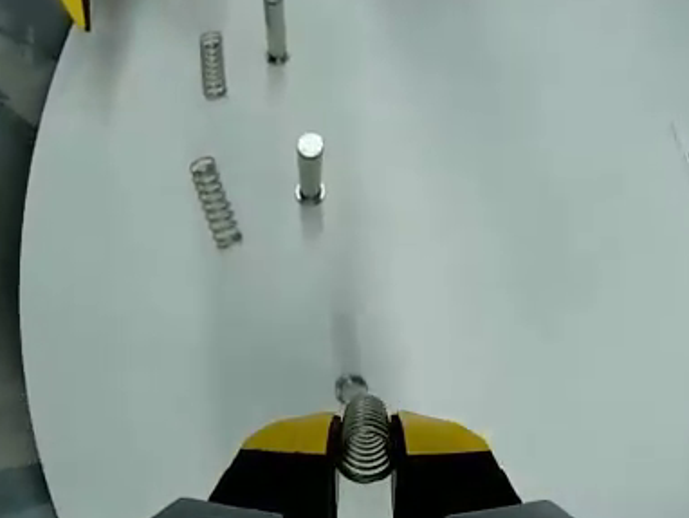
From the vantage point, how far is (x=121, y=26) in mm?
234

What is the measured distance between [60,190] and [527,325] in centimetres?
31.2

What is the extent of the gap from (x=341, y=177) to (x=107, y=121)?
169 millimetres

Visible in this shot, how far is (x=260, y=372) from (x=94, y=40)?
294 millimetres

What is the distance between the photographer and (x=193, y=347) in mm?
190

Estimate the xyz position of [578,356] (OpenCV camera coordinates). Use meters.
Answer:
(0.148, 0.063, 0.205)

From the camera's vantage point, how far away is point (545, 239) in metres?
0.220

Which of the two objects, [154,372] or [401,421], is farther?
[154,372]

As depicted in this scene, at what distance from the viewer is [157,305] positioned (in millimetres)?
193

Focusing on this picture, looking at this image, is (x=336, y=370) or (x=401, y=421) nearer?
(x=401, y=421)

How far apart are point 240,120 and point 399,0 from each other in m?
0.166

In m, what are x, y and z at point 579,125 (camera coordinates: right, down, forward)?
(0.183, -0.104, 0.245)

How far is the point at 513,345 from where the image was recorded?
8.00 inches

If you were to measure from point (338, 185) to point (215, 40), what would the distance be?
14.4 cm

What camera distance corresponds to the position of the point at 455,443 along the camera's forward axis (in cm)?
8.5

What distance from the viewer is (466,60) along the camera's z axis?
24.6 cm

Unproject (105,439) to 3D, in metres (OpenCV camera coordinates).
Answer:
(-0.140, 0.106, 0.173)

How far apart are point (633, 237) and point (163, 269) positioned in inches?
12.66

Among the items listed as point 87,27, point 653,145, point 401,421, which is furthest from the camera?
point 653,145

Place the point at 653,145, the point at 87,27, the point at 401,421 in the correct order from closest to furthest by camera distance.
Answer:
the point at 401,421 < the point at 87,27 < the point at 653,145

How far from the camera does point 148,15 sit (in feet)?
0.780

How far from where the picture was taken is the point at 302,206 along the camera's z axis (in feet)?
0.691

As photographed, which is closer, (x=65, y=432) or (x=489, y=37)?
(x=65, y=432)
